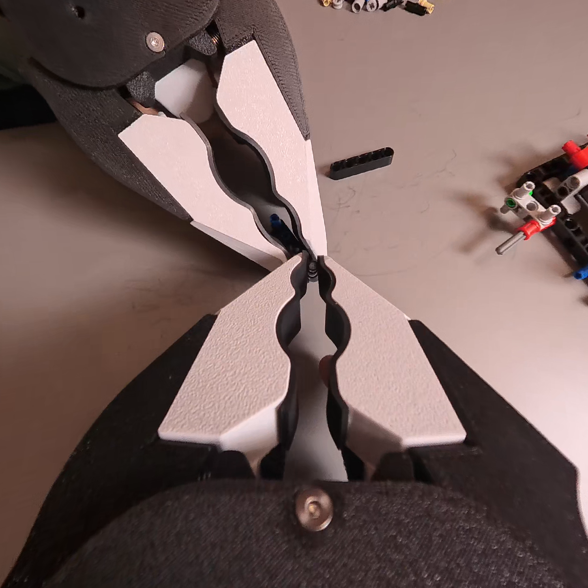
Prompt: the depth at the point at (553,423)? (Unit: metres) Number only.
Response: 0.137

Prompt: How far does the point at (444,173) lie from the point of view of this shot? (Unit: metres) Number only.
Response: 0.184

Prompt: In this picture, how far from the camera is the point at (433,513)? (Unit: metres) Number only.
Response: 0.048

Prompt: What depth would a depth sensor at the camera report for the point at (340,400)? (Unit: metres) Number only.
Response: 0.072

Prompt: Range to the point at (512,571)? (Unit: metres) Number only.
Response: 0.042

Prompt: Please verify whether the lens is less than 0.12 metres from the point at (403,208). Return a boolean.
Response: false

